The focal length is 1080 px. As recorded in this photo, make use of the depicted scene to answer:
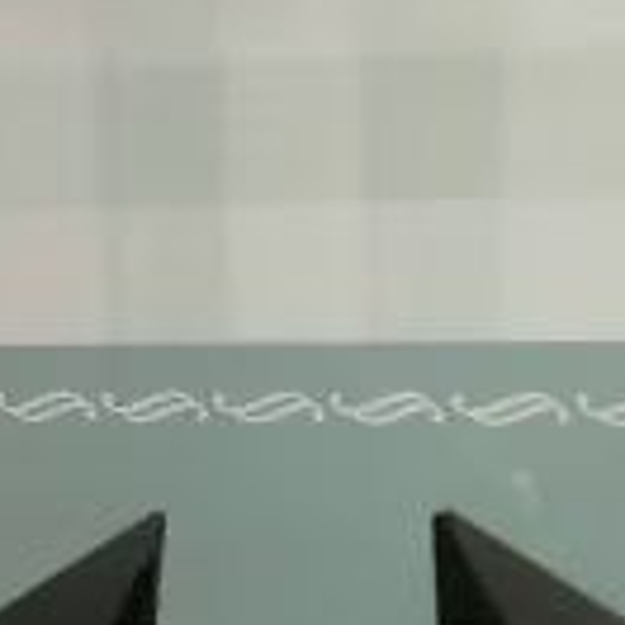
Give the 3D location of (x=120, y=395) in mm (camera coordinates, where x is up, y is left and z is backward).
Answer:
(-26, 60, -337)

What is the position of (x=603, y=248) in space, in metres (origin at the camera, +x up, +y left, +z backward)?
(0.018, -0.083, -0.312)

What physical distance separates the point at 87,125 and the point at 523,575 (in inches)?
8.56

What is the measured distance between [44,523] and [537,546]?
154 millimetres

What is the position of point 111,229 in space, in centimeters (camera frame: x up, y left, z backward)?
(2.5, 6.2, -33.2)

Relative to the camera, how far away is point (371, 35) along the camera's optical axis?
12.42 inches

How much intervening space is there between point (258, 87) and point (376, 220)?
53 mm

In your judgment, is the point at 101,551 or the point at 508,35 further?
the point at 508,35

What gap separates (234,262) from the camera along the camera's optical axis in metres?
0.33

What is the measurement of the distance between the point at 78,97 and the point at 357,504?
0.493 feet

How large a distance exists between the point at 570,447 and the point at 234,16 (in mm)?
160

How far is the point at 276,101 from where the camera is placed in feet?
1.05

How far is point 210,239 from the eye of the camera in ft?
1.08

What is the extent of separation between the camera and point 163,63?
1.066 feet

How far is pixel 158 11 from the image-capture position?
32.4 centimetres

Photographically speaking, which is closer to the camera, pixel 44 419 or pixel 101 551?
pixel 101 551

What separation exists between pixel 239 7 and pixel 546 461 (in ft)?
0.53

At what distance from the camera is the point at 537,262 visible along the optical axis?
0.31 meters

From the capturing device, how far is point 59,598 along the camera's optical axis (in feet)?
0.49

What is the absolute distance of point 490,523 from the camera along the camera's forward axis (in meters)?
0.32
